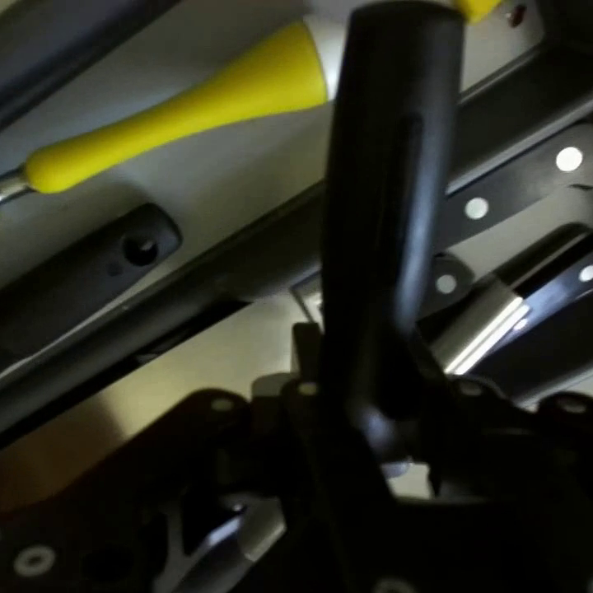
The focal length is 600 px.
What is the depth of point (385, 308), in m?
0.13
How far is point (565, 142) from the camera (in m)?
0.22
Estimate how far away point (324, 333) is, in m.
0.14
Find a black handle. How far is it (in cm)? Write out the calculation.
Pixel: (81, 278)
Opposite edges: (37, 268), (75, 326)
Span in the image = √((75 − 37)² + (326 − 268)²) = 69 px
Actual span ≈ 2.7 cm
Depth = focal length × actual span ÷ span in the image = 600 × 2.7 ÷ 69 = 23.5 cm
